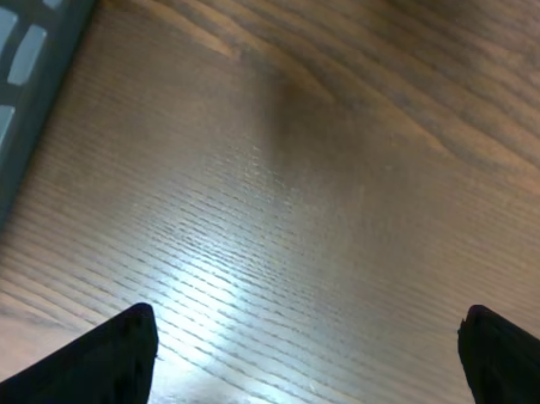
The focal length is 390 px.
Question: Project the fingertip-to-grey basket @ (x=4, y=20) vector onto the approach axis: how long is it? A rough figure will do. Tell me briefly.
Answer: 8 cm or so.

Question: Relative to the claw's center line in the wrist camera, how far up or down is the grey basket @ (x=4, y=20)? A rough figure will do. Tell me briefly.
Answer: Nudge it 7 cm up.

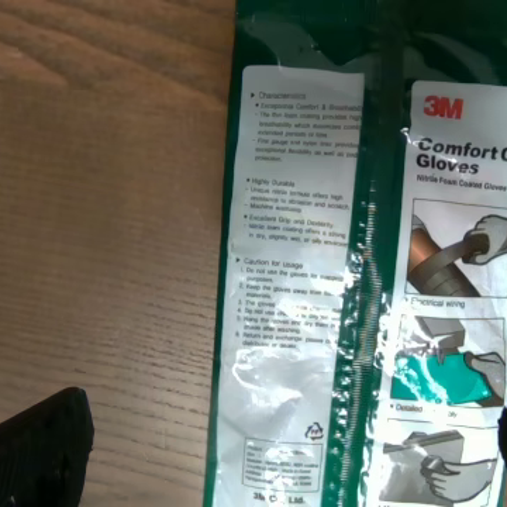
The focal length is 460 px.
Question: Project the fingertip-to-glove package @ (x=399, y=96) vector onto the approach axis: how long is it? A rough figure will do. Tell me briefly.
Answer: 12 cm or so.

Question: Relative to the claw's center line in the wrist camera, how far up or down is the glove package @ (x=399, y=96)? A rough figure will do. Tell me briefly.
Answer: Nudge it 5 cm up.

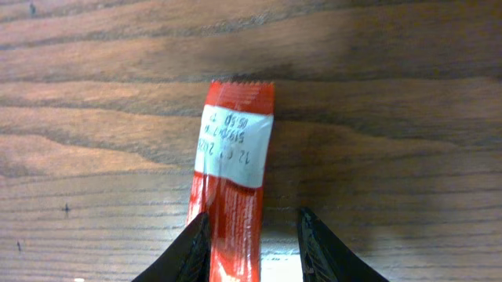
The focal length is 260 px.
Question: Project the fingertip-to-red sachet @ (x=238, y=114) vector onto the approach axis: how long is it? A rough figure will do. Tell me briefly.
Answer: 1 cm or so.

Question: Relative to the claw's center line in the wrist camera, how far up or down is the red sachet @ (x=238, y=114)? A rough figure will do. Tell me briefly.
Answer: Nudge it 4 cm up.

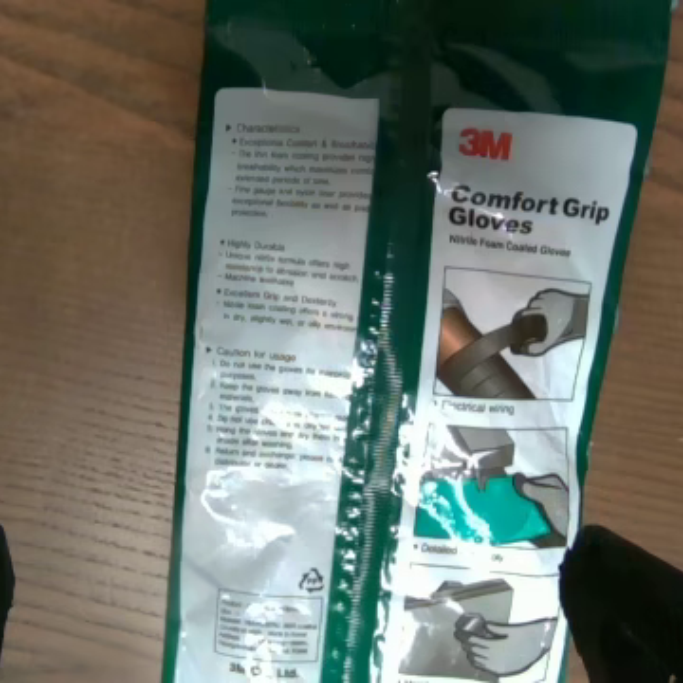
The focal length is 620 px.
Question: Project the fingertip-to-glove package @ (x=425, y=126) vector onto the approach axis: how long is it? A rough figure will do. Tell me briefly.
Answer: 12 cm or so.

Question: Relative to the claw's center line in the wrist camera, how far up or down is the glove package @ (x=425, y=126)? A rough figure will do. Tell me briefly.
Answer: Nudge it 5 cm up.

